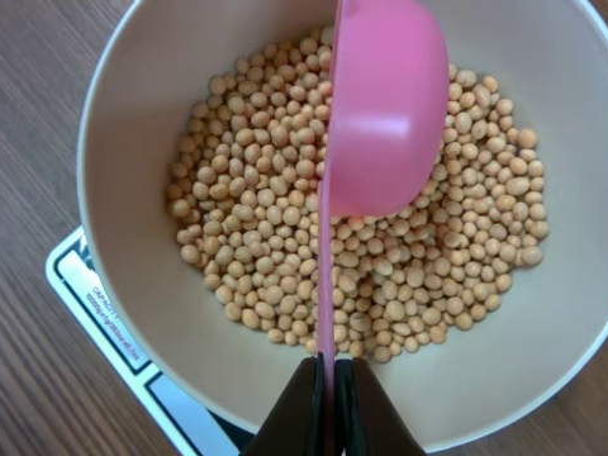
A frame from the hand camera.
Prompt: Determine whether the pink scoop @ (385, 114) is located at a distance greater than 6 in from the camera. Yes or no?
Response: No

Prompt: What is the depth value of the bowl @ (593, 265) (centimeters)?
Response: About 12.4 cm.

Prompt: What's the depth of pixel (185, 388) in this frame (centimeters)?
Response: Estimated at 11.0 cm.

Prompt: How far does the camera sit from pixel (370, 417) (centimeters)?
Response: It's about 6.4 cm away.

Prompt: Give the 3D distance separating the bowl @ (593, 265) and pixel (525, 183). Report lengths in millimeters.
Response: Around 42 mm, point to point.

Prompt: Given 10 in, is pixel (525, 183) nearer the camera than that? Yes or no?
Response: Yes

